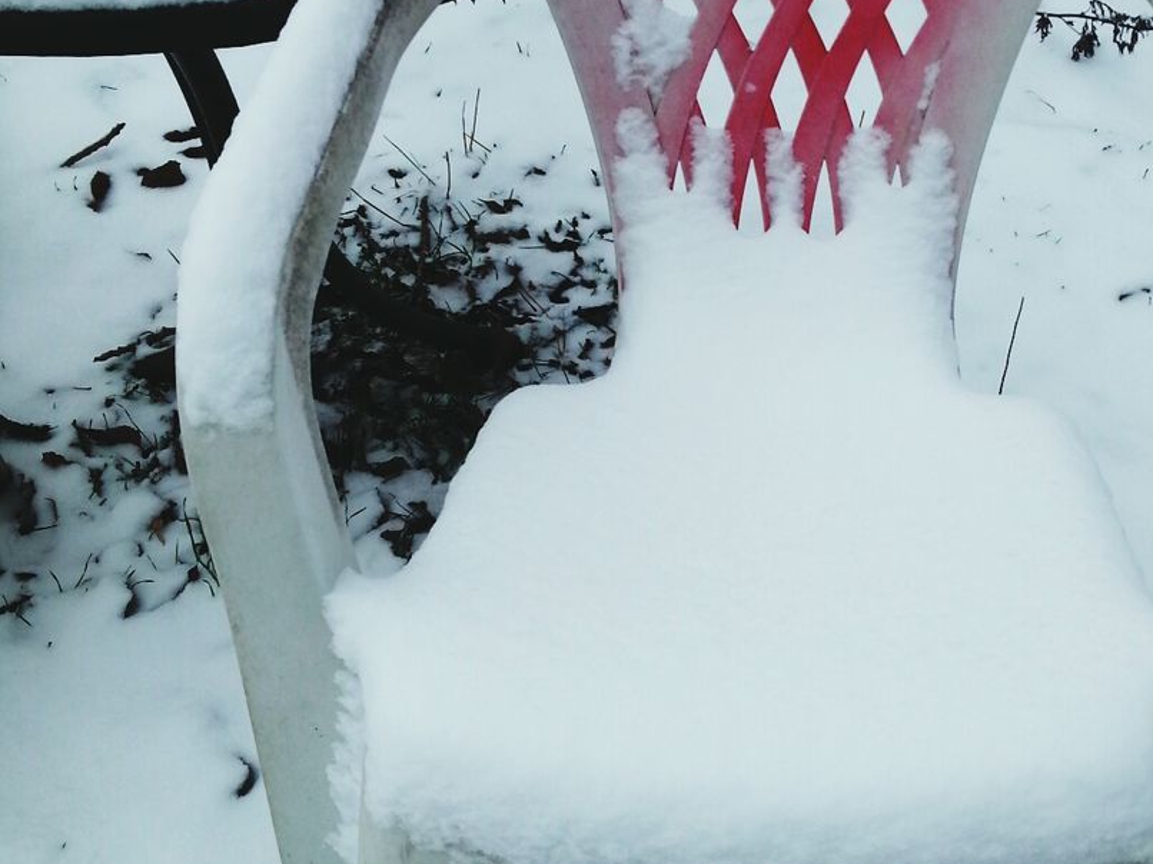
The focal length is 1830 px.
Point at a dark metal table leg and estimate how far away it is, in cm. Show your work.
Location: (206, 95)
Edges: (190, 47), (222, 150)
Apparent span = sqrt((222 - 190)**2 + (150 - 47)**2) = 108 px
Physical span ~ 8.2 cm
Distance = focal length * physical span / apparent span = 1830 * 8.2 / 108 = 138.9 cm
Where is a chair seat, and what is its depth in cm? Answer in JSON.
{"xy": [778, 614], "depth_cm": 92.6}
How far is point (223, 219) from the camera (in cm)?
85.8
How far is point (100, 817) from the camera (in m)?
1.223
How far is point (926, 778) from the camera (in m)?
0.829
